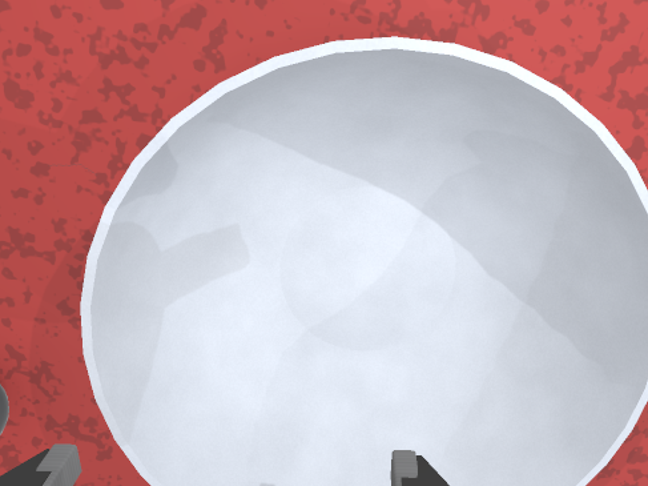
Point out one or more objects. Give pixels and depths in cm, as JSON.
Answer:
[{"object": "bowl", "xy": [377, 293], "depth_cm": 25.9}]

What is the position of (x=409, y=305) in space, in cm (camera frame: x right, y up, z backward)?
(3.8, -2.8, -26.1)

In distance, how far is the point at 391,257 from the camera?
254mm

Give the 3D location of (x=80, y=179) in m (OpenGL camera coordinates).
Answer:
(-0.098, 0.026, -0.248)

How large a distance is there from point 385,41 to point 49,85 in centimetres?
14.4

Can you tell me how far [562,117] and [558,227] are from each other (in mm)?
59

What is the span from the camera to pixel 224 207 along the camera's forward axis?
23.1 centimetres

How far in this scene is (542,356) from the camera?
239mm

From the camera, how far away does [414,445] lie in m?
0.254

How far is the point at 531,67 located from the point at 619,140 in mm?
50

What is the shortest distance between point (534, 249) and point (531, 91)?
8.4cm

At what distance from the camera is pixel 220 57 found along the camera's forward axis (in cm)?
23.3

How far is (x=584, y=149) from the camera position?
183 mm

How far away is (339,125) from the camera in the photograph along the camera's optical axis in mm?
222

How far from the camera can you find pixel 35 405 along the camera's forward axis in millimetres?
281
